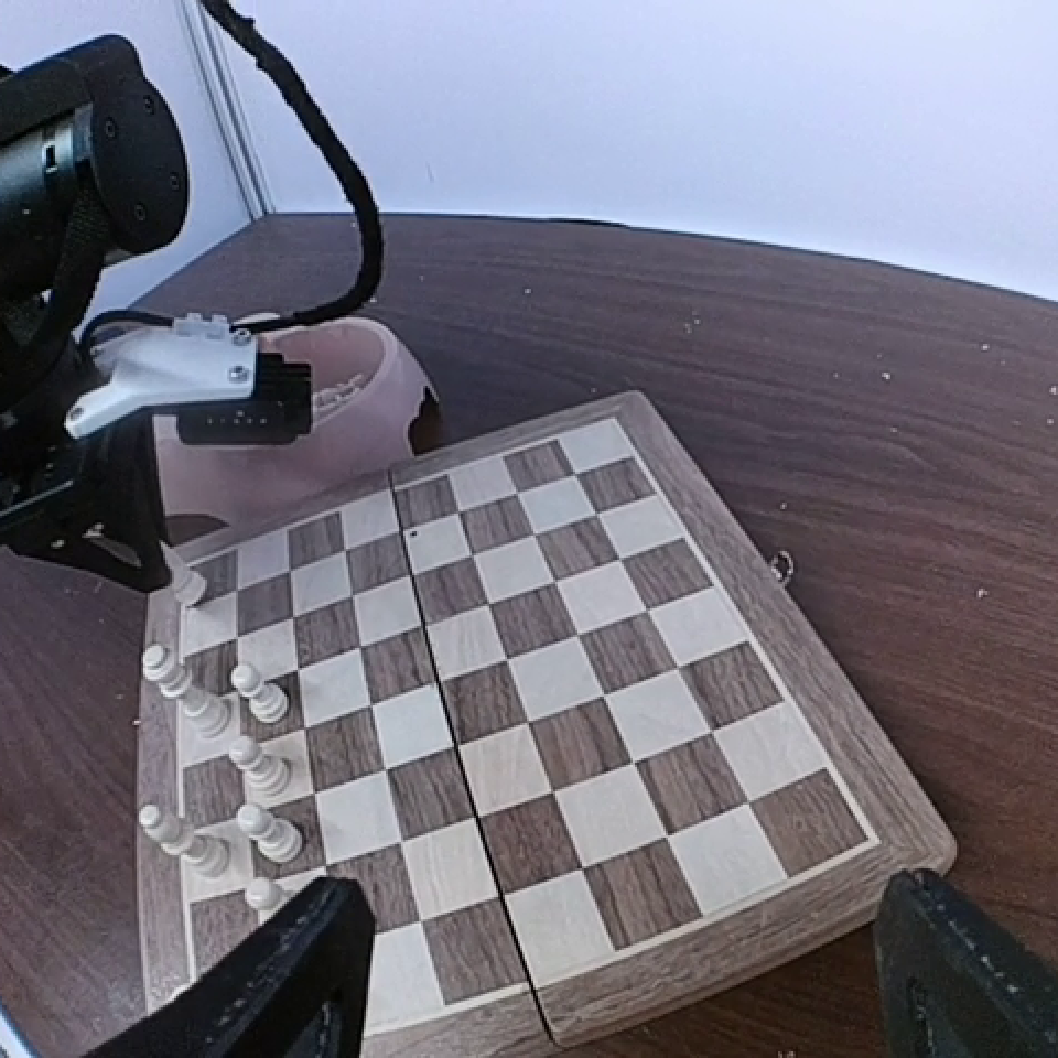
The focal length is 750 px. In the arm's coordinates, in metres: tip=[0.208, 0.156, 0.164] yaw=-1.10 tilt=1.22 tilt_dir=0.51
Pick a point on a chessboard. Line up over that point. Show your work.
Chessboard: at (598, 776)
Where the gripper would land: (678, 1042)
Offset right in the picture ≈ -0.024 m
Offset up in the picture ≈ 0.091 m
Picture right, in the arm's axes = (cos(yaw), sin(yaw)) = (cos(-1.10), sin(-1.10)) = (0.454, -0.891)
Picture up, in the arm's axes = (-sin(yaw), cos(yaw)) = (0.891, 0.454)
Move = offset right · picture right + offset up · picture up = -0.024 · (0.454, -0.891) + 0.091 · (0.891, 0.454) = (0.070, 0.063) m
Goal = tip + move = (0.208, 0.156) + (0.070, 0.063) = (0.278, 0.219) m
Length of the move = √(0.070² + 0.063²) = 0.094 m
Already lined up (within 0.02 m)? 0.094 ≥ 0.02, so no
